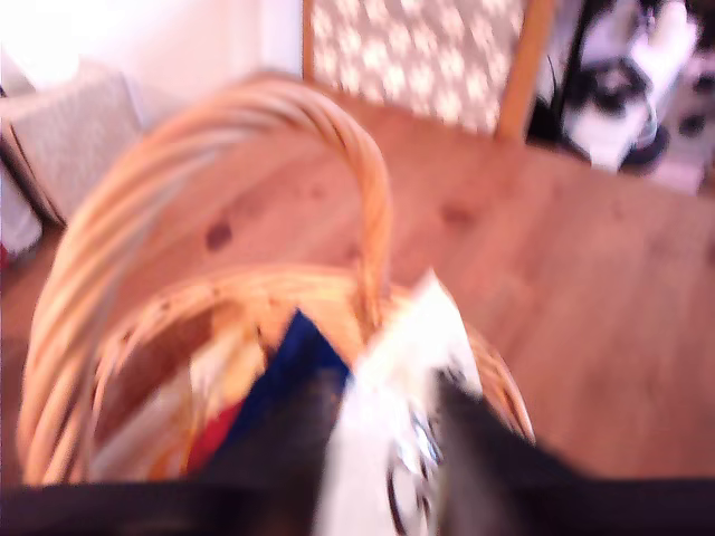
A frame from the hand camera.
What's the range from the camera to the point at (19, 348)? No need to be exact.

39 cm

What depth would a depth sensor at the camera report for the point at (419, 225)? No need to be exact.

47 cm

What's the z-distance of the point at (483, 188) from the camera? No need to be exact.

50 cm

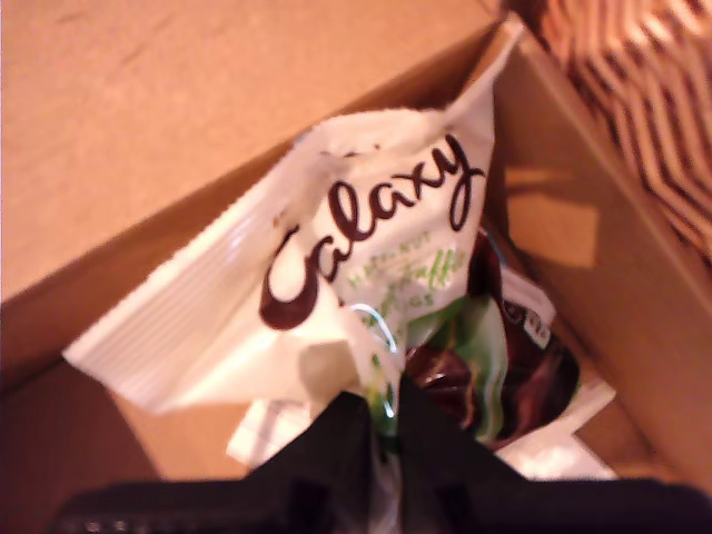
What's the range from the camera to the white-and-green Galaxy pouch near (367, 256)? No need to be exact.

10 cm

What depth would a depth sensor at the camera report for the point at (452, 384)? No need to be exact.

13 cm

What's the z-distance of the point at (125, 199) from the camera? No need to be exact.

10 cm

